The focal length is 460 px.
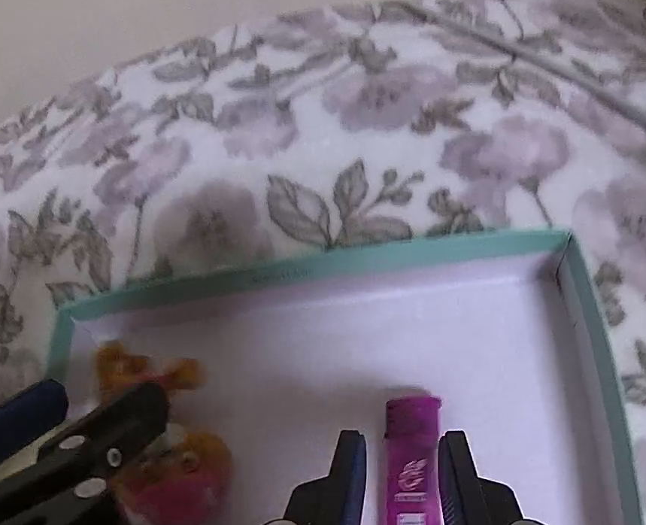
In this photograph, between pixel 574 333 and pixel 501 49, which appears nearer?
pixel 574 333

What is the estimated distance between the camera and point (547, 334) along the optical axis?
6.61 inches

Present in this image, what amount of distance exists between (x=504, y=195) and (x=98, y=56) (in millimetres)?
377

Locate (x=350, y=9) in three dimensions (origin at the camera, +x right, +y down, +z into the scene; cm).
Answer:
(1.4, -19.8, 32.3)

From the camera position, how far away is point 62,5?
0.325 metres

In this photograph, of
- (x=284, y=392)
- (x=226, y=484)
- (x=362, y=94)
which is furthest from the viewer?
(x=362, y=94)

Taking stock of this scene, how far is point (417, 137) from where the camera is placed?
0.238 m

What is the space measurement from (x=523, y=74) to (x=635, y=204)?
11.0 cm

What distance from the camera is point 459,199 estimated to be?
0.213 m

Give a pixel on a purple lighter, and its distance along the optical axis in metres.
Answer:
(411,508), 0.138 metres

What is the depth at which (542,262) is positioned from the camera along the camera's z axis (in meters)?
0.173

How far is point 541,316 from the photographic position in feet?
0.564

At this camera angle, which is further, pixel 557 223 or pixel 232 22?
pixel 232 22

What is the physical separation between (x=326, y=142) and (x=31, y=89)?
35.9 centimetres

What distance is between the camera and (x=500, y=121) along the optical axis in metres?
0.232

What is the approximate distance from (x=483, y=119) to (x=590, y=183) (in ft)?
0.224

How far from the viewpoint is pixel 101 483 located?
0.256ft

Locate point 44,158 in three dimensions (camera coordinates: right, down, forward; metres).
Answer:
(-0.231, -0.091, 0.327)
